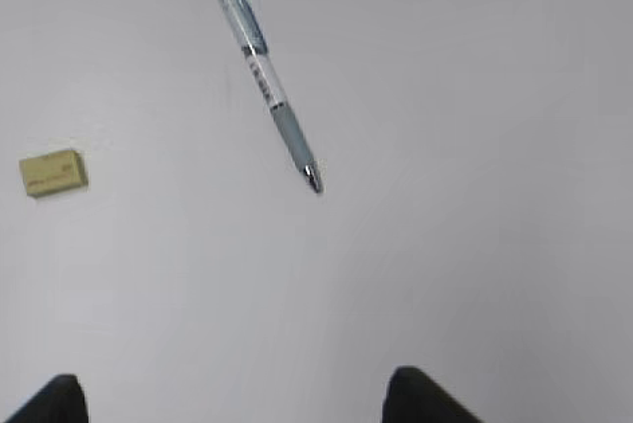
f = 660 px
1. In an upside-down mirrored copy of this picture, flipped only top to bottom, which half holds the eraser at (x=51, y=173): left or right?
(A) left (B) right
(A)
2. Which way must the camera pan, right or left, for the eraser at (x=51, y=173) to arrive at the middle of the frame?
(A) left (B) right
(A)
